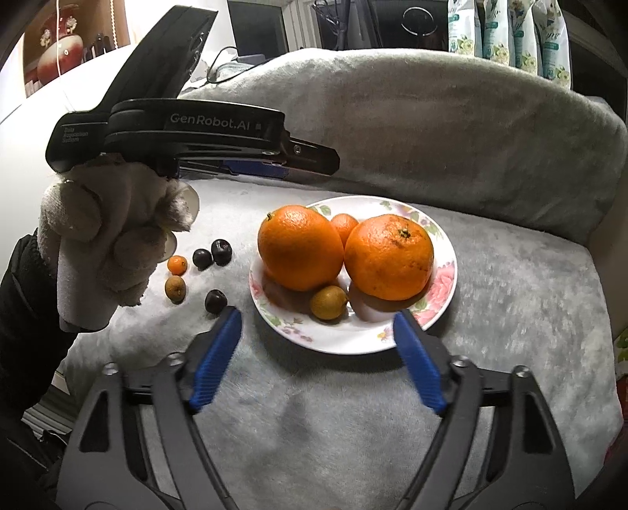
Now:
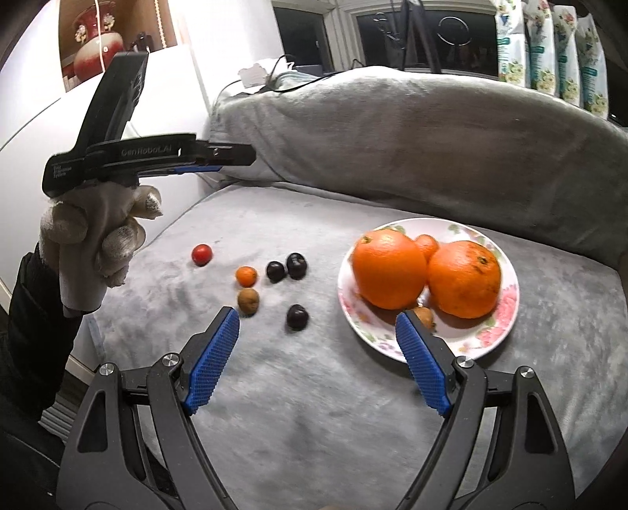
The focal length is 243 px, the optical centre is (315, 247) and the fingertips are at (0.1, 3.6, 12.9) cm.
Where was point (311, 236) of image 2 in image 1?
[241, 223]
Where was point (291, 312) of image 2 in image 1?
[208, 297]
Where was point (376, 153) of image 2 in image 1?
[305, 134]
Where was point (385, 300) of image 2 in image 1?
[293, 281]
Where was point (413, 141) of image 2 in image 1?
[340, 118]
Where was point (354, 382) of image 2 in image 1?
[264, 369]
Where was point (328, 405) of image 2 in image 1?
[238, 392]
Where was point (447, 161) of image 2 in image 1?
[379, 136]
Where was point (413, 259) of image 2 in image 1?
[323, 236]
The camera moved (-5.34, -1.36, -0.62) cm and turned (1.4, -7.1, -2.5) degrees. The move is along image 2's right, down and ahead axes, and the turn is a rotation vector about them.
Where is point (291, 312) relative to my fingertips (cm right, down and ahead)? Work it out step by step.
In image 1: (208, 297)
Lens distortion: too large to triangulate
Depth by eye ≈ 22.6 cm
Right of the camera ≈ -2.3 cm
Down from the camera ≈ 6.2 cm
Offset = (right, down, depth) - fingertips = (-2.3, 6.2, 22.6) - (0.1, 3.6, 12.9) = (-2.4, 2.6, 9.7) cm
Between the fingers? no
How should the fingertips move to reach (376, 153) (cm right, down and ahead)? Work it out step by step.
In image 1: (305, 134)
Lens distortion: too large to triangulate
Depth by eye ≈ 30.7 cm
Right of the camera ≈ 8.4 cm
Down from the camera ≈ -13.0 cm
Offset = (right, down, depth) - fingertips = (8.4, -13.0, 30.7) - (0.1, 3.6, 12.9) = (8.3, -16.6, 17.8) cm
Between the fingers? no
